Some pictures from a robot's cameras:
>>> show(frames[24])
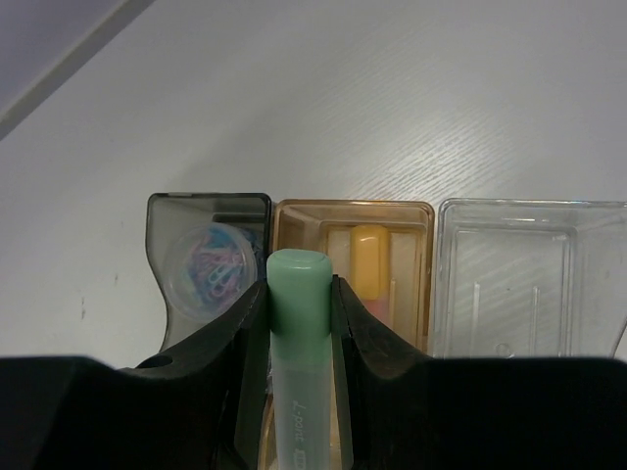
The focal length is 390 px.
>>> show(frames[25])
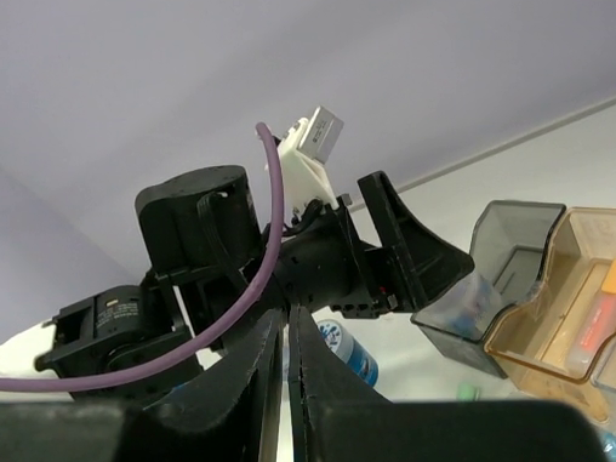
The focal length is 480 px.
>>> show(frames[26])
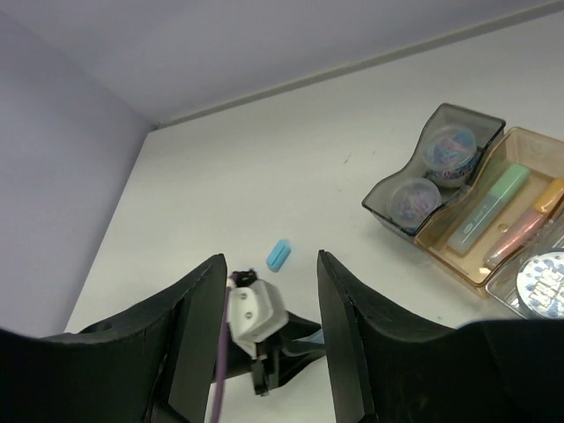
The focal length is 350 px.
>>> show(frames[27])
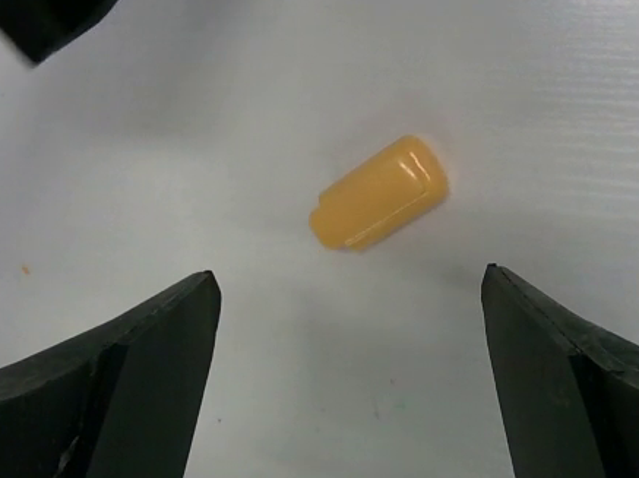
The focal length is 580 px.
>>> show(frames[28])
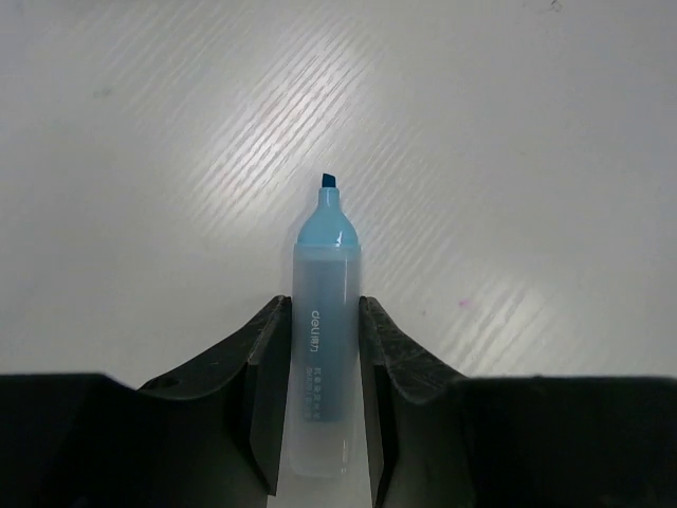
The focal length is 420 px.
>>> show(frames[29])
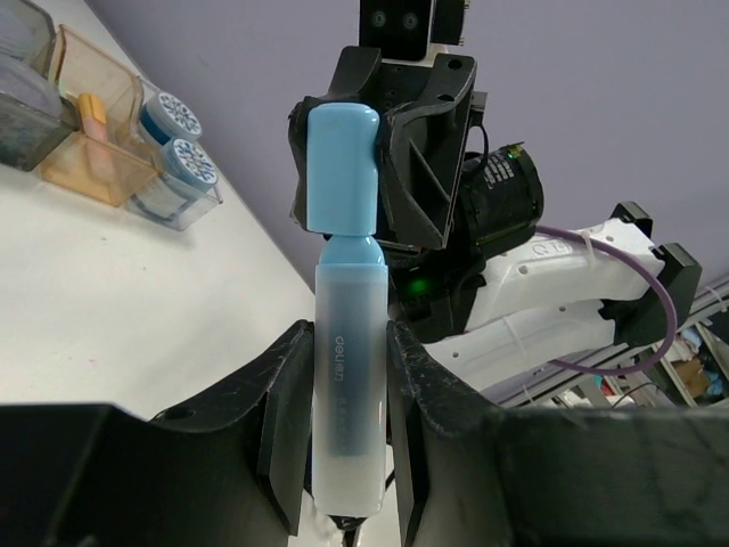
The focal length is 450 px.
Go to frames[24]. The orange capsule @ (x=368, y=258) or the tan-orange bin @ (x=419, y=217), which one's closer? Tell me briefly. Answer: It looks like the tan-orange bin is nearer.
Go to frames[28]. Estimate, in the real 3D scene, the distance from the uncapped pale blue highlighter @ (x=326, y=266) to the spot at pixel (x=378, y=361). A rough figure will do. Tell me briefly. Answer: That's roughly 6 cm.
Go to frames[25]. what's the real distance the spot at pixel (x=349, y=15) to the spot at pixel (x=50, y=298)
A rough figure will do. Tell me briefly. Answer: The distance is about 73 cm.
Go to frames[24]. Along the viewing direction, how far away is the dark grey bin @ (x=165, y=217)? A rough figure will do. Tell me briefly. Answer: Depth: 22 cm.
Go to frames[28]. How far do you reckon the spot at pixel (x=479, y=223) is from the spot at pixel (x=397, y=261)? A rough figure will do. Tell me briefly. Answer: They're about 4 cm apart.
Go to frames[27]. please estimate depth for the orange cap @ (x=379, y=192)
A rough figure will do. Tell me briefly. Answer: The camera is 19 cm from the orange cap @ (x=379, y=192).
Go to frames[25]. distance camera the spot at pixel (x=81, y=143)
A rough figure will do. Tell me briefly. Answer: That's 83 cm.
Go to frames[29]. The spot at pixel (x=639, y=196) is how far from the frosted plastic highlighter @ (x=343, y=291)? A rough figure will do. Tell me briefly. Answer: Approximately 68 cm.
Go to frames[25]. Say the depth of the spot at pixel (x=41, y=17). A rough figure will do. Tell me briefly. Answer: The depth is 68 cm.
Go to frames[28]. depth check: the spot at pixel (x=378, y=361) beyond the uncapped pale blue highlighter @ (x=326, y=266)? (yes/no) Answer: No.
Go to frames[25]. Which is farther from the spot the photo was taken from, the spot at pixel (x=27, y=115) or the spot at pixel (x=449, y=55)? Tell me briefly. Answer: The spot at pixel (x=27, y=115) is the farther one.
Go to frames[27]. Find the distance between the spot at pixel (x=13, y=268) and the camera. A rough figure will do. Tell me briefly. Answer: Estimated at 28 cm.
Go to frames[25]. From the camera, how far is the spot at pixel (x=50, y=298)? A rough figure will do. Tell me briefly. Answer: The depth is 90 cm.
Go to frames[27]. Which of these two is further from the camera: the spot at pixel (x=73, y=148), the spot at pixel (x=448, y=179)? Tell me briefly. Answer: Farther: the spot at pixel (x=73, y=148)
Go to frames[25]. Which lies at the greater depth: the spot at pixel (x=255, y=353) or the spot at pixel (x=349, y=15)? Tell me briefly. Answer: The spot at pixel (x=349, y=15), it's more distant.
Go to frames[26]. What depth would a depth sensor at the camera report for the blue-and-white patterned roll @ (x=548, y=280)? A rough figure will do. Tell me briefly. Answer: Roughly 28 cm.
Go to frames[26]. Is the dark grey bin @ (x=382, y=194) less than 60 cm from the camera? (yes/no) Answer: Yes.
